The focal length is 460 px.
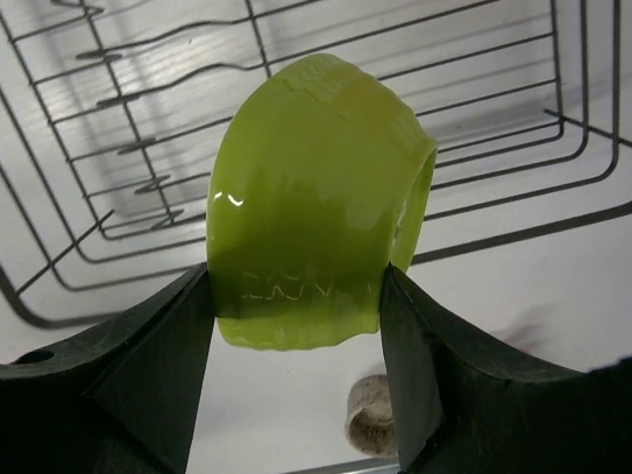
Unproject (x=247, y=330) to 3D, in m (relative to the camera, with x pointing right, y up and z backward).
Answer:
(-0.021, -0.029, -0.144)

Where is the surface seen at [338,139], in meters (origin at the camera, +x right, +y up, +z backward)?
(0.006, 0.028, -0.129)

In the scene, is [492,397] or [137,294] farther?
[137,294]

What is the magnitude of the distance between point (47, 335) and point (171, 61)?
12.04 inches

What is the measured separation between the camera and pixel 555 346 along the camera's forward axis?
1.408 feet

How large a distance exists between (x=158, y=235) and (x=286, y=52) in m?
0.19

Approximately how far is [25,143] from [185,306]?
13.24 inches

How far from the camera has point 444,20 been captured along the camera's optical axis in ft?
1.02

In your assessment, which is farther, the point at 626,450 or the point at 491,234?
the point at 491,234

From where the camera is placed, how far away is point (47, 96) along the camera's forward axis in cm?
34.9

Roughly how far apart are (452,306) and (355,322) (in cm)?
29.5

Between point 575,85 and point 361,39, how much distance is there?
160 mm

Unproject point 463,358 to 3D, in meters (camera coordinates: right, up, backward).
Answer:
(0.024, -0.020, -0.075)

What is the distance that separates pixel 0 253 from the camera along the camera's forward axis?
416 millimetres

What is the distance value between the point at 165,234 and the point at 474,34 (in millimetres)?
292

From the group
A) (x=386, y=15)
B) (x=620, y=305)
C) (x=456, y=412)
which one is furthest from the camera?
(x=620, y=305)

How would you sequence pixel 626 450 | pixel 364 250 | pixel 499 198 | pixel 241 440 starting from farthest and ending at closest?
pixel 241 440, pixel 499 198, pixel 364 250, pixel 626 450

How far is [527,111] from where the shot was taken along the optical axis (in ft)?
1.11

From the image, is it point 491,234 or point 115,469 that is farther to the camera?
point 491,234

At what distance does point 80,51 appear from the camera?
0.33 meters

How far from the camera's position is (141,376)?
0.09 meters

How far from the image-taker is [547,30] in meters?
0.31

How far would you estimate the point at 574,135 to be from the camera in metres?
0.34
